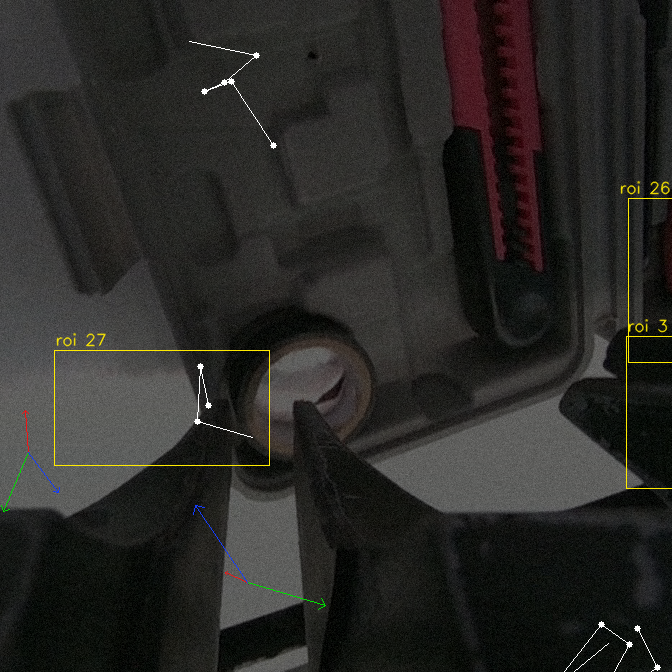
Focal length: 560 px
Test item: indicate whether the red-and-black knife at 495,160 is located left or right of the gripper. right
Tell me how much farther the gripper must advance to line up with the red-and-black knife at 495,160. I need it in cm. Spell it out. six centimetres
